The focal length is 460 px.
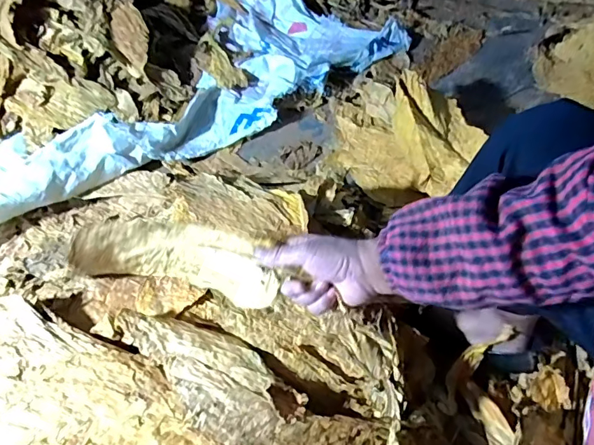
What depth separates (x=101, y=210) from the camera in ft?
2.901

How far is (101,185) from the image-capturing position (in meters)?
0.904

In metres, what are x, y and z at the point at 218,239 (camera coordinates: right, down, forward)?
(-0.090, 0.019, 0.523)

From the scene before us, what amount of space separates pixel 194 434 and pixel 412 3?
1122 mm

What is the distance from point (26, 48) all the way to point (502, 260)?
1.031 metres

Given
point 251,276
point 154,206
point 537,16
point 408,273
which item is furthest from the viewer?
point 537,16

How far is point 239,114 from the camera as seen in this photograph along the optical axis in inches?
39.22

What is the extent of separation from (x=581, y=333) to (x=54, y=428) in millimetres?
580

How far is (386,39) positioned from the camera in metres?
1.096

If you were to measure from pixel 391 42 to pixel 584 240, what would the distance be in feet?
2.929

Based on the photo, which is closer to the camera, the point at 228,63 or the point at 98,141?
the point at 98,141

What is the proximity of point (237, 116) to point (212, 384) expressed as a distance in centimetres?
61.4

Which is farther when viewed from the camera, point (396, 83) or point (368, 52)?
point (368, 52)

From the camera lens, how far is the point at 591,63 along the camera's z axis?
97.0cm

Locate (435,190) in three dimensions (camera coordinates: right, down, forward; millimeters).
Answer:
(249, -58, 820)

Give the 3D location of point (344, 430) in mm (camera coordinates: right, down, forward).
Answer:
(57, 254, 557)

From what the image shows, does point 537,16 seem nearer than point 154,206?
No

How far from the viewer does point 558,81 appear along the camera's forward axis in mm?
1044

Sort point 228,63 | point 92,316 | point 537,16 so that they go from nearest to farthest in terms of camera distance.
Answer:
point 92,316 → point 228,63 → point 537,16

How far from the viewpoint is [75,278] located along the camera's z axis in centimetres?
72.1

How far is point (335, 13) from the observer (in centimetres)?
115.6

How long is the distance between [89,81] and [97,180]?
25.1 cm

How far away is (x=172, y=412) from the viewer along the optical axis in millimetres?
544
